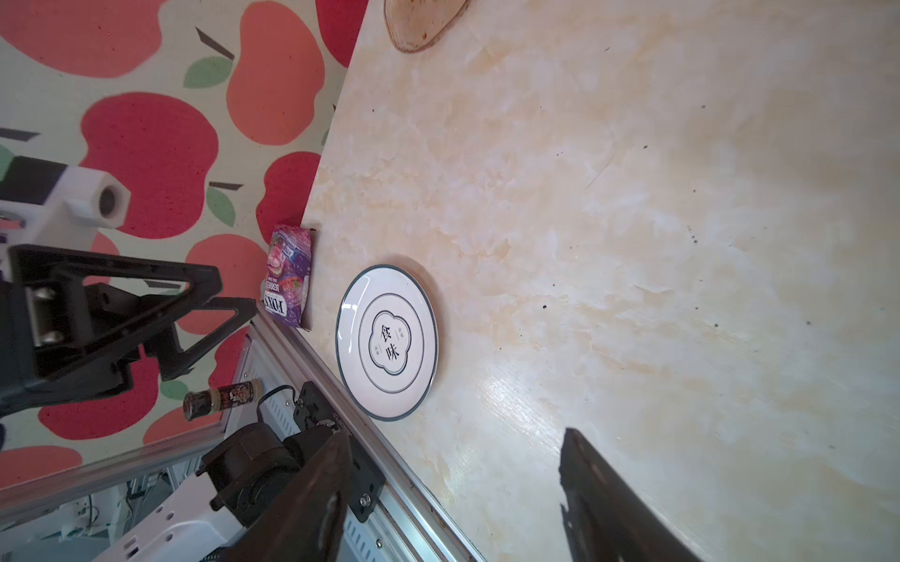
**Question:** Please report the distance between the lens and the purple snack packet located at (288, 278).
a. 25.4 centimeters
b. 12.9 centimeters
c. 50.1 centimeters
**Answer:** c

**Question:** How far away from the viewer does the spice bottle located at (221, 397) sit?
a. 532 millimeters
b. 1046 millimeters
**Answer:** a

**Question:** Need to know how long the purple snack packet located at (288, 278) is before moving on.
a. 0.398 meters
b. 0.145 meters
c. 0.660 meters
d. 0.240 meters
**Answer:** b

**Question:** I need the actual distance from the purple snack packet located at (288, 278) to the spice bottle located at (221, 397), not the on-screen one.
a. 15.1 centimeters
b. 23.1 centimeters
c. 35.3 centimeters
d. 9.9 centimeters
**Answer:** b

